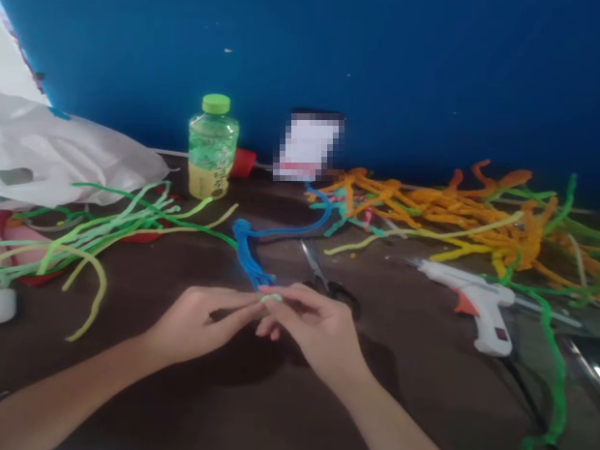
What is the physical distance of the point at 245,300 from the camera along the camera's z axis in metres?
0.308

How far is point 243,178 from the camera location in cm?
50.2

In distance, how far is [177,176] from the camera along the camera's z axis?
0.481 m

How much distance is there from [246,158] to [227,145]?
0.395 feet

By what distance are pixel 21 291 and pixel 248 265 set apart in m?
0.259

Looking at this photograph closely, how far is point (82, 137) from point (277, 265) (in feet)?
1.101

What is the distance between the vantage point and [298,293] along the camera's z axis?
31.5cm

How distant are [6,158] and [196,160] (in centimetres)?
22.2

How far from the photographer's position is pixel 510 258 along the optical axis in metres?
0.523

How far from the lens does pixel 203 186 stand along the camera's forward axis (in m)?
0.420

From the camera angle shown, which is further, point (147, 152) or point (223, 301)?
point (147, 152)

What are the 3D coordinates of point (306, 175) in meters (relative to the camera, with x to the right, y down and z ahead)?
(0.009, -0.109, 0.520)

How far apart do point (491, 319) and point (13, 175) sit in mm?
602

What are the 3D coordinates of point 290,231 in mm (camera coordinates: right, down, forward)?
(-15, 11, 441)

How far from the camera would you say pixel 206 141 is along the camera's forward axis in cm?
33.1

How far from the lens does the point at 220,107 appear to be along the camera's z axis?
0.305 m

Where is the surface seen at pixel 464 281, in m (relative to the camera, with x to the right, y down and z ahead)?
(0.190, 0.084, 0.455)

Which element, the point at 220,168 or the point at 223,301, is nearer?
the point at 223,301

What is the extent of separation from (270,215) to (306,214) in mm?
57

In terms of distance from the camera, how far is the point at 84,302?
32.3 centimetres
